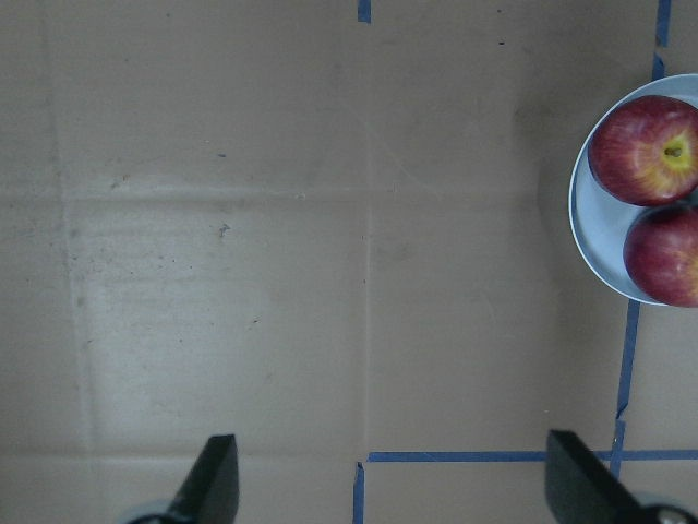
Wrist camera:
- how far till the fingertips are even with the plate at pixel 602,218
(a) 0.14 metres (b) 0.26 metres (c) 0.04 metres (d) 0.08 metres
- b
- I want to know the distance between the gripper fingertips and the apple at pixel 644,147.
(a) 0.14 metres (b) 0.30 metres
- b
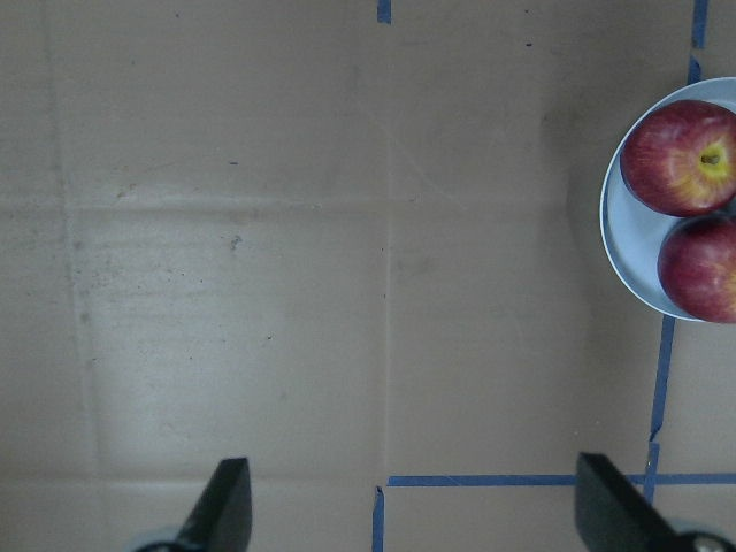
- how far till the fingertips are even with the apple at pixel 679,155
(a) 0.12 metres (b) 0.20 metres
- b
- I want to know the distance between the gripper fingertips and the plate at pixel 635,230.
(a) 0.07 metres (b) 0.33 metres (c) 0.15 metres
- b
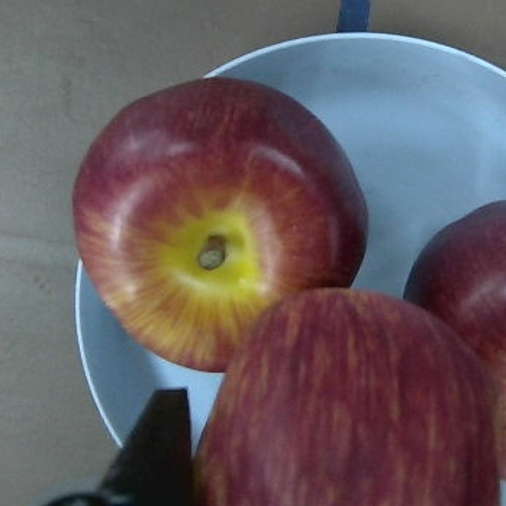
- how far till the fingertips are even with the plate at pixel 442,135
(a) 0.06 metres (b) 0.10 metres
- a
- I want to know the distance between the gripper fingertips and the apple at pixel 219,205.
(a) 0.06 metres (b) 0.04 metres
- a
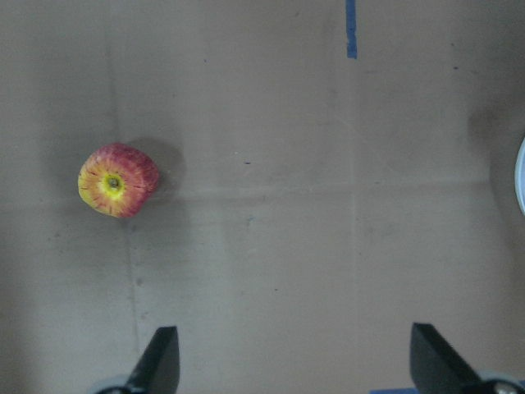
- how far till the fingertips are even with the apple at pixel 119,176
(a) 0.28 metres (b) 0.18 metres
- b
